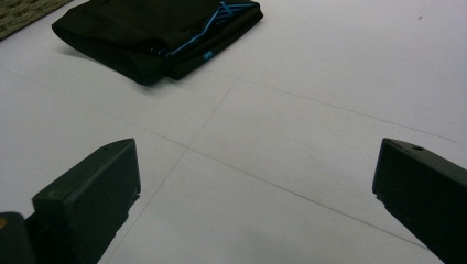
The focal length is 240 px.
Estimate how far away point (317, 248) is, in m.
0.150
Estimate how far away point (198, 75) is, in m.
0.255
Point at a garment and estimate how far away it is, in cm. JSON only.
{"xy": [149, 37], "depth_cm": 23.4}
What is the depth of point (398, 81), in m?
0.232
